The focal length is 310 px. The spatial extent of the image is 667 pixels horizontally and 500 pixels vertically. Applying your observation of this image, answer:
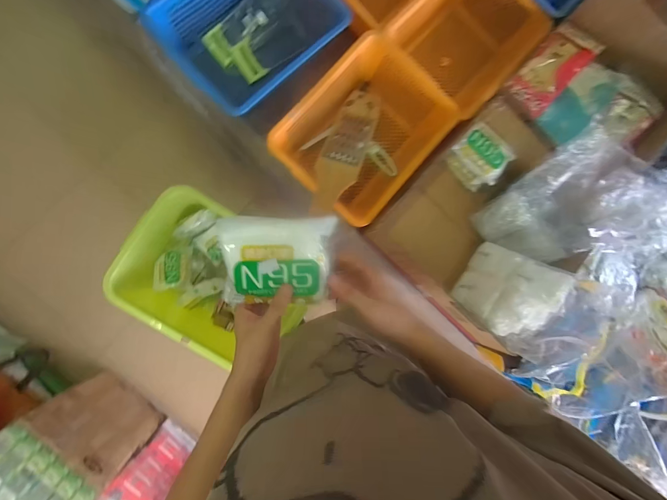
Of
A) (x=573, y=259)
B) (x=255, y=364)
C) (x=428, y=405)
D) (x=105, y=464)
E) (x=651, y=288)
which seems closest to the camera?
(x=428, y=405)

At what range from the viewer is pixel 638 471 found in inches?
26.17

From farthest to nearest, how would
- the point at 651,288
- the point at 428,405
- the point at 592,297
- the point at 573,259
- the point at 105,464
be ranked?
1. the point at 105,464
2. the point at 651,288
3. the point at 573,259
4. the point at 592,297
5. the point at 428,405

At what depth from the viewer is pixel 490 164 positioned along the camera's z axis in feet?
2.399

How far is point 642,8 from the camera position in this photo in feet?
2.595

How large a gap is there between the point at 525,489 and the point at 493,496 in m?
0.038

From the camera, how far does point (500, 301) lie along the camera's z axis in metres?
0.670

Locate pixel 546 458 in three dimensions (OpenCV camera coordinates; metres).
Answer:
(0.188, 0.185, 0.271)

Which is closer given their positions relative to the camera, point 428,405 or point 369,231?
point 428,405

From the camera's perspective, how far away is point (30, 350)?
1.199 meters

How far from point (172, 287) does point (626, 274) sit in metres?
1.268

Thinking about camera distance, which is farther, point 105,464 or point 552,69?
point 105,464

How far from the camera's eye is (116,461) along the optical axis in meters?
1.001

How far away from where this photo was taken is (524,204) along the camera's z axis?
73.5 cm

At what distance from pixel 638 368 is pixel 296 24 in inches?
42.16

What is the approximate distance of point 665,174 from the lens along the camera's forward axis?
2.687ft

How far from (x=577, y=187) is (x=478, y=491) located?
0.724 meters

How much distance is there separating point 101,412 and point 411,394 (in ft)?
4.212

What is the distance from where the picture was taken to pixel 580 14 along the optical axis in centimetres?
90.2

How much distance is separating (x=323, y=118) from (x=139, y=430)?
1313mm

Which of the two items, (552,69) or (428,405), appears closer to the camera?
(428,405)

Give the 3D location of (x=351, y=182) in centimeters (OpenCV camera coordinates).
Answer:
(3.8, -14.4, 65.3)

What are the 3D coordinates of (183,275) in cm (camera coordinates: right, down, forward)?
(-47.5, 8.0, 97.0)
